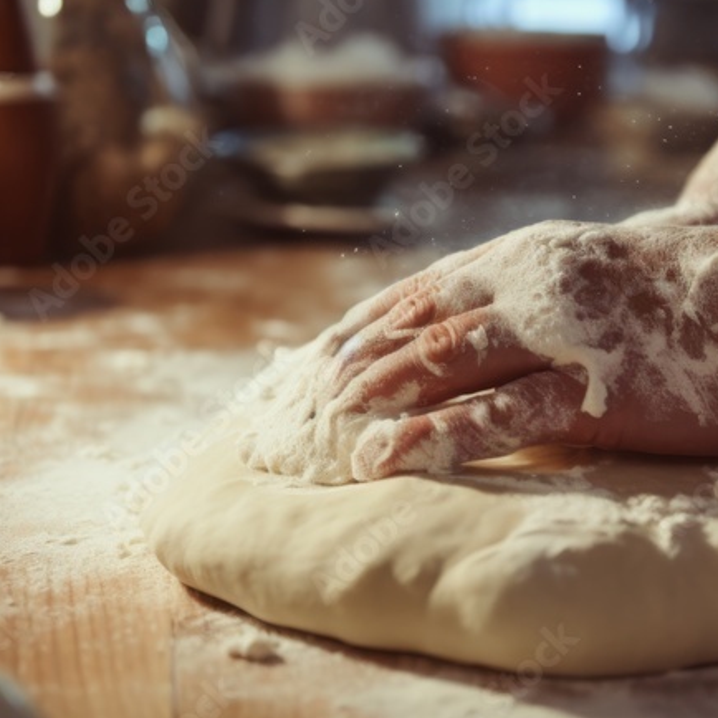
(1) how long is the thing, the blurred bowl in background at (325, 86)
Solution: Approximately 137 mm
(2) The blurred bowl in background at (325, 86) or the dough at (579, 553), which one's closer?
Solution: The dough
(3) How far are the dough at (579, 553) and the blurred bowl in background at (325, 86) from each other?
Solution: Approximately 665 mm
